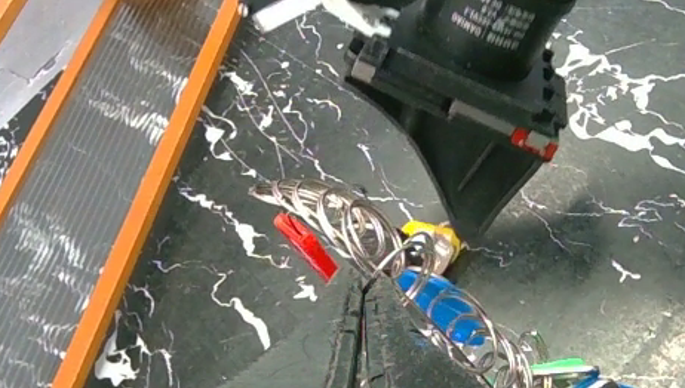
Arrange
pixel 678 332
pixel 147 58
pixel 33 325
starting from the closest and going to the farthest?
1. pixel 678 332
2. pixel 33 325
3. pixel 147 58

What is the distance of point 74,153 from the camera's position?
57.4 cm

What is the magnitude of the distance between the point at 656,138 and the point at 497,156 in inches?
4.41

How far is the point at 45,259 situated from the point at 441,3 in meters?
0.400

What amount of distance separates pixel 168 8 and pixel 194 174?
218mm

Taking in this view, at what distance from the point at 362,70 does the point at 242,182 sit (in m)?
0.230

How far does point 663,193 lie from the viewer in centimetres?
33.4

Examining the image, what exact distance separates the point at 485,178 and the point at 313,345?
234 millimetres

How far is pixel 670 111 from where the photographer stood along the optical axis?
1.166 feet

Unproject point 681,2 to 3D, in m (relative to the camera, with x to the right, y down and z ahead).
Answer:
(0.212, -0.120, 0.390)

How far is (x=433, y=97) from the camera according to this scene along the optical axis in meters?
0.281

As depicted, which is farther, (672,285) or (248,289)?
(248,289)

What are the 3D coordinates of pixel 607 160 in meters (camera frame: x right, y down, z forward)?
(0.151, -0.019, 0.357)

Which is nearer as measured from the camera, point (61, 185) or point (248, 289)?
point (248, 289)

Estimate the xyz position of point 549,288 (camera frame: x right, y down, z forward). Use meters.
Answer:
(0.110, 0.050, 0.334)

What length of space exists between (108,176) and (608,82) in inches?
15.37

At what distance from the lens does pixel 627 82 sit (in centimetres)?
37.8

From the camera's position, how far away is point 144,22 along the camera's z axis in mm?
636

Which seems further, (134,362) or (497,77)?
(134,362)

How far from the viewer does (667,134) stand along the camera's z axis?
1.145ft

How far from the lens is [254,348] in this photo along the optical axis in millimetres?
396

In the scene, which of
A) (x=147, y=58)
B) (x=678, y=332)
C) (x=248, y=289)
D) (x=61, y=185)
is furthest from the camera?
(x=147, y=58)

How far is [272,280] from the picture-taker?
41.7cm
